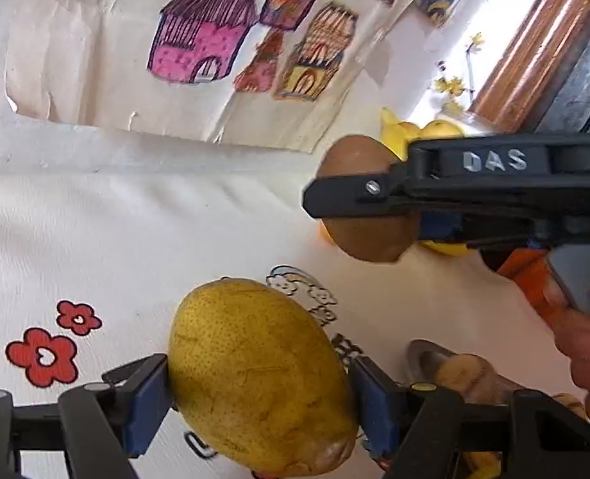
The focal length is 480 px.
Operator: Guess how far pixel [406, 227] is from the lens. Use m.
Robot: Maybe 0.215 m.
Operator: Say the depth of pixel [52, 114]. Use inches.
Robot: The camera is 8.9 in from pixel [52, 114].
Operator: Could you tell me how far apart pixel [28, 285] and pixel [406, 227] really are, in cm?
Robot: Somewhere around 17.8 cm.
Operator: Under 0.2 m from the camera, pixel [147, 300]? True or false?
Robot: False.
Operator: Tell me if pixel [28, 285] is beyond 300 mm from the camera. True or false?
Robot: False.
